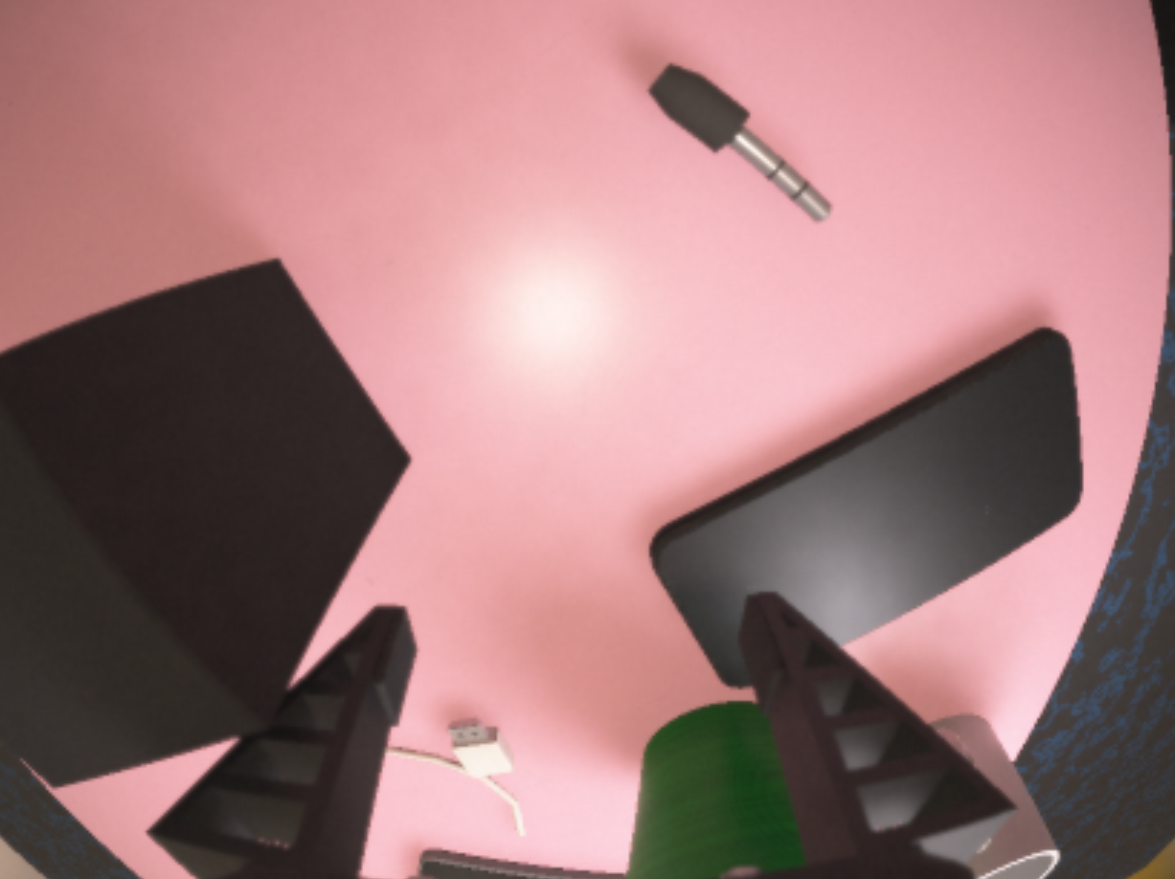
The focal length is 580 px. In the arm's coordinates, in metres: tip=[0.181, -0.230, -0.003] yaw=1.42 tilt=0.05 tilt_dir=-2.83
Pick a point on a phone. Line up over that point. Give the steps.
Phone: at (886, 507)
Where the gripper would land: (577, 505)
Offset right in the picture ≈ 0.093 m
Offset up in the picture ≈ 0.002 m
Picture right, in the arm's axes = (cos(yaw), sin(yaw)) = (cos(1.42), sin(1.42)) = (0.150, 0.989)
Picture up, in the arm's axes = (-sin(yaw), cos(yaw)) = (-0.989, 0.150)
Move = offset right * picture right + offset up * picture up = 0.093 * (0.150, 0.989) + 0.002 * (-0.989, 0.150) = (0.012, 0.092) m
Goal = tip + move = (0.181, -0.230) + (0.012, 0.092) = (0.193, -0.138) m
Length of the move = sqrt(0.012^2 + 0.092^2) = 0.093 m
Already lined up (within 0.02 m)? 0.093 >= 0.02, so no
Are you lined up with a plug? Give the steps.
Plug: at (725, 127)
Where the gripper would land: (577, 505)
Offset right in the picture ≈ 0.036 m
Offset up in the picture ≈ 0.101 m
Picture right, in the arm's axes = (cos(yaw), sin(yaw)) = (cos(1.42), sin(1.42)) = (0.150, 0.989)
Picture up, in the arm's axes = (-sin(yaw), cos(yaw)) = (-0.989, 0.150)
Move = offset right * picture right + offset up * picture up = 0.036 * (0.150, 0.989) + 0.101 * (-0.989, 0.150) = (-0.094, 0.051) m
Goal = tip + move = (0.181, -0.230) + (-0.094, 0.051) = (0.087, -0.179) m
Length of the move = sqrt((-0.094)^2 + 0.051^2) = 0.107 m
Lined up (within 0.02 m)? 0.107 >= 0.02, so no
